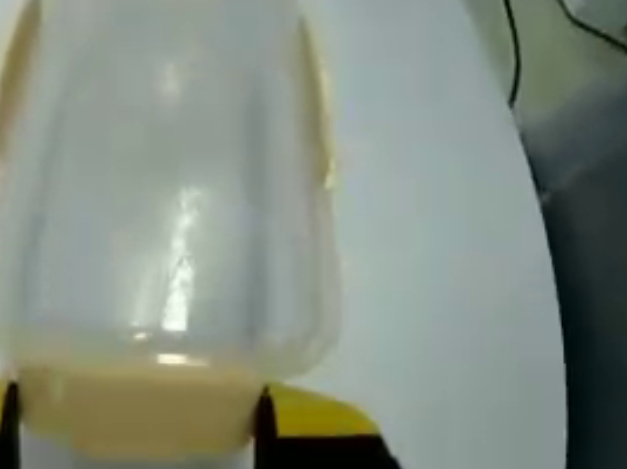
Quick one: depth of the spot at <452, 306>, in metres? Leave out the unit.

0.260

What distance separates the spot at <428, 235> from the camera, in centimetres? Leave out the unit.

27.1

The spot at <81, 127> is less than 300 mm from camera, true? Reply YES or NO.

YES

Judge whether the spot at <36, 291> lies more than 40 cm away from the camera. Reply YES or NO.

NO

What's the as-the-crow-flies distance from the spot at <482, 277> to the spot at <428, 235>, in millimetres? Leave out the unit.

42

